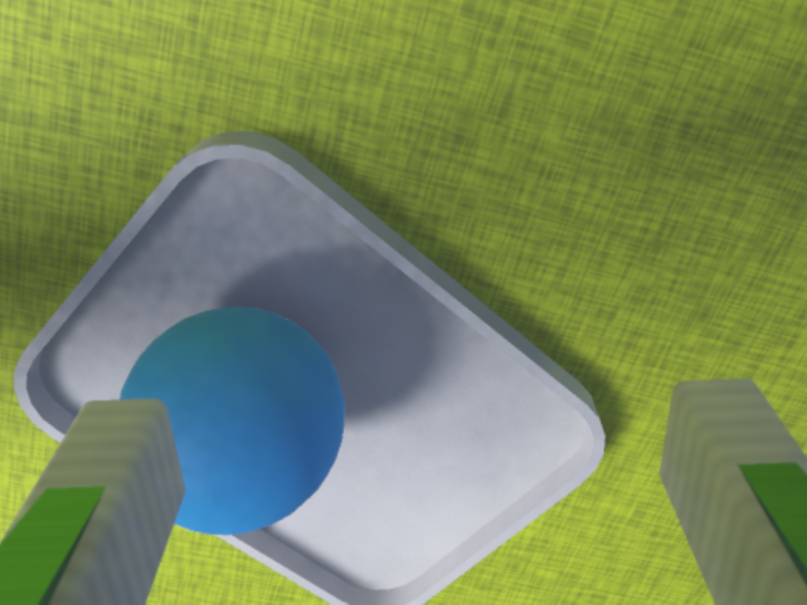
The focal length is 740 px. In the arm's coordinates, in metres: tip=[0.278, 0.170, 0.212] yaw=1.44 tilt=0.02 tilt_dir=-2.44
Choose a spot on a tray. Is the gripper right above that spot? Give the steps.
Tray: at (393, 347)
Spot straight below the gripper: (419, 146)
Gap right in the picture ≈ -0.010 m
Gap up in the picture ≈ -0.062 m
Picture right, in the arm's axes = (cos(yaw), sin(yaw)) = (cos(1.44), sin(1.44)) = (0.130, 0.991)
Picture up, in the arm's axes = (-sin(yaw), cos(yaw)) = (-0.991, 0.130)
Move = gap right · picture right + gap up · picture up = -0.010 · (0.130, 0.991) + (-0.062) · (-0.991, 0.130) = (0.060, -0.018) m
Target = tip + move = (0.278, 0.170) + (0.060, -0.018) = (0.338, 0.152) m
Length of the move = √(0.060² + (-0.018)²) = 0.063 m
Lined up (within 0.02 m)? 0.063 ≥ 0.02, so no
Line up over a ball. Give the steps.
Ball: at (244, 414)
Spot straight below the gripper: (419, 146)
Gap right in the picture ≈ -0.043 m
Gap up in the picture ≈ -0.045 m
Picture right, in the arm's axes = (cos(yaw), sin(yaw)) = (cos(1.44), sin(1.44)) = (0.130, 0.991)
Picture up, in the arm's axes = (-sin(yaw), cos(yaw)) = (-0.991, 0.130)
Move = gap right · picture right + gap up · picture up = -0.043 · (0.130, 0.991) + (-0.045) · (-0.991, 0.130) = (0.039, -0.048) m
Target = tip + move = (0.278, 0.170) + (0.039, -0.048) = (0.317, 0.122) m
Length of the move = √(0.039² + (-0.048)²) = 0.062 m
Lined up already (within 0.02 m)? 0.062 ≥ 0.02, so no
